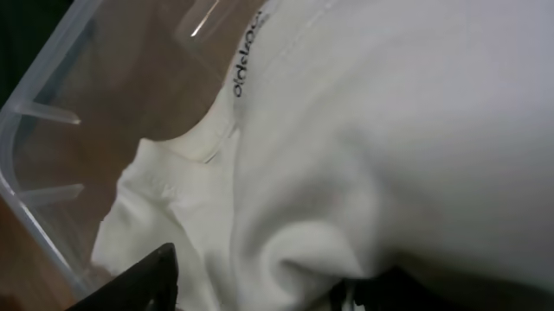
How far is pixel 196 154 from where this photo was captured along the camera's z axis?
15.0 centimetres

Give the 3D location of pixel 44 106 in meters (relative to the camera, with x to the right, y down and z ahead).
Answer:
(-0.228, -0.048, 0.276)

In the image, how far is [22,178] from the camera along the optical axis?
0.935ft

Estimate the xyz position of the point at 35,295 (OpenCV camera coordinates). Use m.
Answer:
(-0.241, 0.142, 0.282)

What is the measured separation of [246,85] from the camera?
5.06 inches

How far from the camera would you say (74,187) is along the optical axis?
268 mm

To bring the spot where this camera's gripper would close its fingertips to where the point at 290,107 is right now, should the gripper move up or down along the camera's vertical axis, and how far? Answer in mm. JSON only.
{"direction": "up", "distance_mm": 53}

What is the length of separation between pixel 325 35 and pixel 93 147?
0.25 meters

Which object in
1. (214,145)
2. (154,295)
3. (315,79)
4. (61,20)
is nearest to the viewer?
(154,295)

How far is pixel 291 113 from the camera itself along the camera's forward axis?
11.0cm

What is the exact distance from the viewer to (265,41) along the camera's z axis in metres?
0.12

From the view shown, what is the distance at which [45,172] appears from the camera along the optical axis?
0.908 feet

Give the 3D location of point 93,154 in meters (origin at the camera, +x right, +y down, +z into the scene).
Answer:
(-0.168, 0.000, 0.260)

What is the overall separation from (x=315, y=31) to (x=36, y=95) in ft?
0.99

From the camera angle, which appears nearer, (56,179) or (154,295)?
(154,295)

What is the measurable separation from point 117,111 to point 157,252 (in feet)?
0.70

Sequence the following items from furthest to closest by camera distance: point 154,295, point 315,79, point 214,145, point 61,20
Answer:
1. point 61,20
2. point 214,145
3. point 315,79
4. point 154,295

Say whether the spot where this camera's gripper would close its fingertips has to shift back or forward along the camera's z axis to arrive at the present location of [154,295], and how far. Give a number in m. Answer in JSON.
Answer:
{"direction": "back", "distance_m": 0.019}

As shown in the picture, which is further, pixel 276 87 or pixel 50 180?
pixel 50 180

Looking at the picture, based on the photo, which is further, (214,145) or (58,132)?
(58,132)

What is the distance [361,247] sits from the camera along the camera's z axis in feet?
0.30

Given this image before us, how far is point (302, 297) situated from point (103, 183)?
23.5 cm

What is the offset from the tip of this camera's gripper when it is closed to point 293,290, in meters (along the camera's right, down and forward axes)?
(0.007, 0.013, 0.003)

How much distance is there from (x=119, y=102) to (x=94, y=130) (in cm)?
3.9

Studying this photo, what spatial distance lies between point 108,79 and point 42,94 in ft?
0.27

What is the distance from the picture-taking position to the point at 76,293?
10.60 inches

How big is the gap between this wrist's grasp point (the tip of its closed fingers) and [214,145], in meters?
0.07
